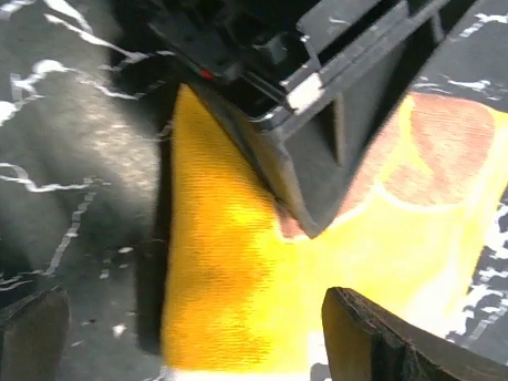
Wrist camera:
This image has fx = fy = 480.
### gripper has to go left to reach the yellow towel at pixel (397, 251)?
no

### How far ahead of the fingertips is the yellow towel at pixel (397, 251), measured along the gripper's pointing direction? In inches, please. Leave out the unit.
2.4

